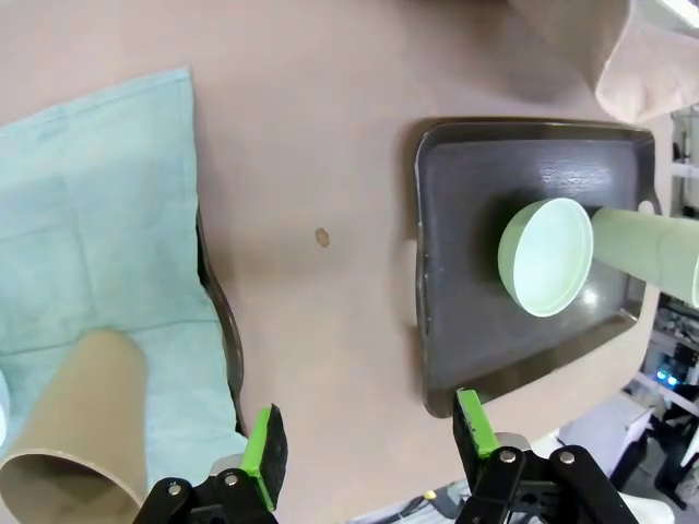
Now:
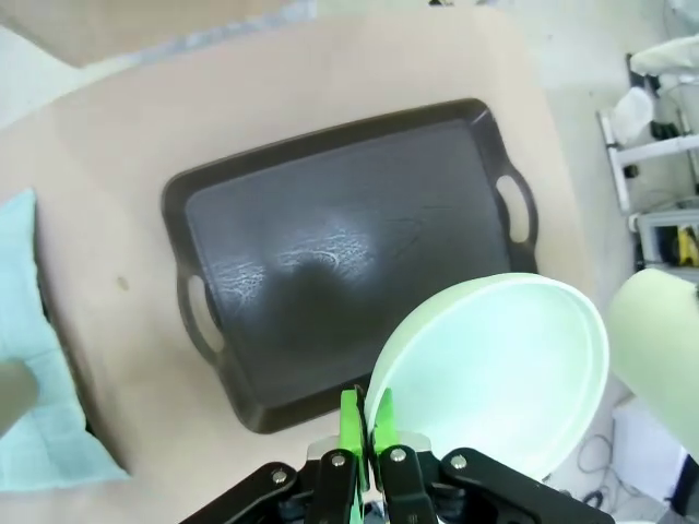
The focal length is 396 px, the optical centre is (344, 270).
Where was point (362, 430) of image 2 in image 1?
on the gripper
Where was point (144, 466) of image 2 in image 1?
hidden
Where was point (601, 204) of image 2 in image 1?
hidden
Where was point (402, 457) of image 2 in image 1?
on the gripper
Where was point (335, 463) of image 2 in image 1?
on the gripper
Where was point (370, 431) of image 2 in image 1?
on the gripper
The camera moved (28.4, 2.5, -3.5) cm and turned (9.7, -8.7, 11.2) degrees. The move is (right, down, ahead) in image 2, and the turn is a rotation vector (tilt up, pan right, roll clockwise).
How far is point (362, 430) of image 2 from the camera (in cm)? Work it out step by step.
Same point in image 1: it moves with the camera, so can't triangulate
Depth ≈ 12.0 cm
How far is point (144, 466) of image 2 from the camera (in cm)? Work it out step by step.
Same point in image 1: hidden, so can't triangulate
Depth ≈ 38.6 cm
